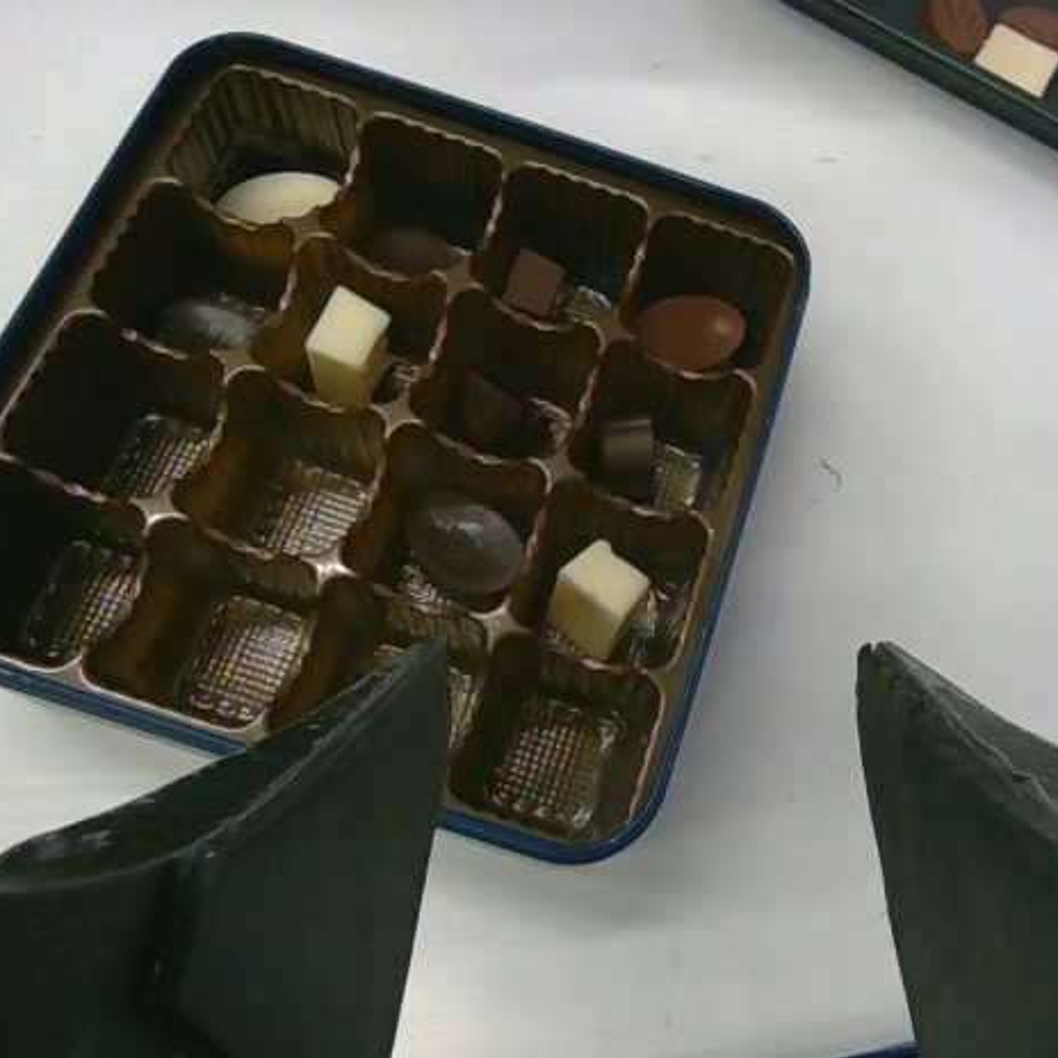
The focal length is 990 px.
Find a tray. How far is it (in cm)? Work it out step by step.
Pixel: (206, 484)
Opposite edges: (12, 321), (732, 555)
Size in pixels = √((732 − 12)² + (555 − 321)²) = 757 px
Real size ≈ 18.2 cm
Depth = focal length × real size / size in pixels = 990 × 18.2 / 757 = 23.8 cm
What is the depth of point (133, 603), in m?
0.233
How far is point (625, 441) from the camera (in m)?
0.277
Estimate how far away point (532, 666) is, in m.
0.255
